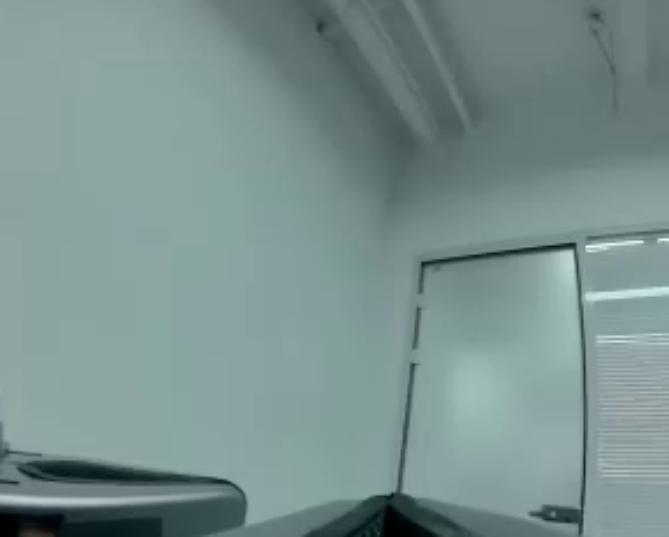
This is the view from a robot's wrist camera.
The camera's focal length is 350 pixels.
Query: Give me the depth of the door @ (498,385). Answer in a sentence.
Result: The camera is separated from the door @ (498,385) by 150.3 centimetres.
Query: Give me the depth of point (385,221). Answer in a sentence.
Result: The camera is separated from point (385,221) by 239.2 centimetres.
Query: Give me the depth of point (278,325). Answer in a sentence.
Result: The camera is separated from point (278,325) by 152.0 centimetres.
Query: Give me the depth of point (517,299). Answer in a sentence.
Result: The camera is separated from point (517,299) by 165.0 centimetres.
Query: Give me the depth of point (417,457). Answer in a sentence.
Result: The camera is separated from point (417,457) by 156.5 centimetres.
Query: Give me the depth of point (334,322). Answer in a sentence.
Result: The camera is separated from point (334,322) by 181.0 centimetres.
